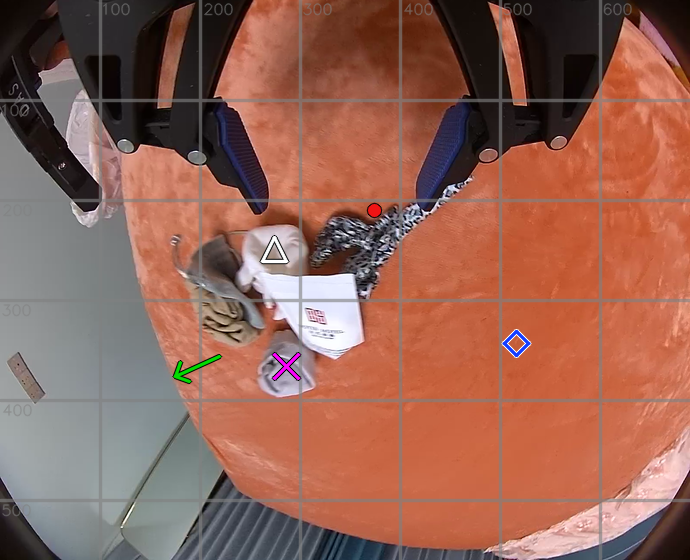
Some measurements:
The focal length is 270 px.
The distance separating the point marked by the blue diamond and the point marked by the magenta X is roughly 8 in.
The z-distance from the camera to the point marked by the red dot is 7 in.
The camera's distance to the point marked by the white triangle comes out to 7 in.
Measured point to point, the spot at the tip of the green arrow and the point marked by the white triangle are 18 in apart.
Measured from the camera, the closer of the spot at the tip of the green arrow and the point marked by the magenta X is the point marked by the magenta X.
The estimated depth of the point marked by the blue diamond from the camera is 8 in.
